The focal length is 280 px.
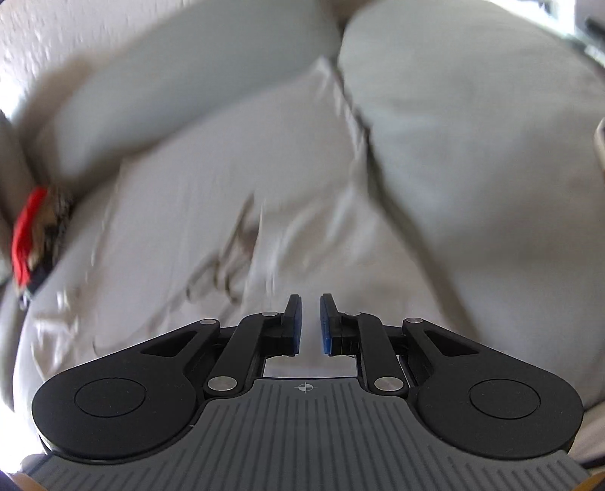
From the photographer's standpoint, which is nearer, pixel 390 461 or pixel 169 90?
pixel 390 461

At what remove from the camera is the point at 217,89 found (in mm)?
454

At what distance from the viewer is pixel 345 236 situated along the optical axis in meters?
0.181

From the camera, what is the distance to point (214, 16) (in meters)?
0.373

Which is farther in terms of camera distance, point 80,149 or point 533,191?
point 80,149

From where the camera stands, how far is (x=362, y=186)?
0.204 m

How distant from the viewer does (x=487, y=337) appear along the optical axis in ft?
0.395

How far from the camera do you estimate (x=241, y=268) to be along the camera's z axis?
195mm

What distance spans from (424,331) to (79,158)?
82.2 centimetres

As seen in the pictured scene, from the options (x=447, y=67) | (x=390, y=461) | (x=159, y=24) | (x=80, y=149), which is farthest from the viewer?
(x=80, y=149)

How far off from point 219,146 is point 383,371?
336mm

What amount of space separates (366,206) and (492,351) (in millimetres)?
139

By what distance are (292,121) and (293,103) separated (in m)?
0.047

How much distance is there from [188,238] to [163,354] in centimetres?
19.1

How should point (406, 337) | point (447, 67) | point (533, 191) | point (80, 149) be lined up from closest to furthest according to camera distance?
point (406, 337) → point (533, 191) → point (447, 67) → point (80, 149)

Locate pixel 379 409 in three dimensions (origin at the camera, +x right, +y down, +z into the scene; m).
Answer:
(0.014, 0.035, 0.049)

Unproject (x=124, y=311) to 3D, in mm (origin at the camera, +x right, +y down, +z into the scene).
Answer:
(-173, 65, 212)

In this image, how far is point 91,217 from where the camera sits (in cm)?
40.1

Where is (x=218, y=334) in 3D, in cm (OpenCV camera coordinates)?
(-3.0, 3.1, 8.4)

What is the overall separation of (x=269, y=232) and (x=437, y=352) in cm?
16.0

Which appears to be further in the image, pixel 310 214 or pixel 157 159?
pixel 157 159

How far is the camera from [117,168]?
1.627 feet

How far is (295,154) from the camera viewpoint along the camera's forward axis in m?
0.260
